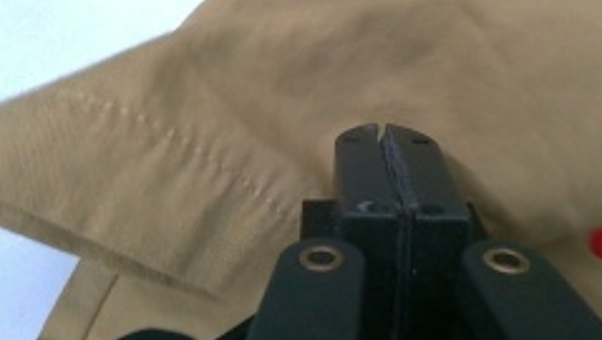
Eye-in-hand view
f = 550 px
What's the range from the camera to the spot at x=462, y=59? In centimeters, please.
Looks like 11.9cm.
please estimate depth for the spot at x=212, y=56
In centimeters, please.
I'd estimate 13.1cm.
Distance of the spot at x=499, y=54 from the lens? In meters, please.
Approximately 0.115m.
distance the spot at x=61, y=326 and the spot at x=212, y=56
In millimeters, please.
Roughly 66mm in a straight line.
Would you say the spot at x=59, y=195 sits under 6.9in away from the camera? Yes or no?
yes
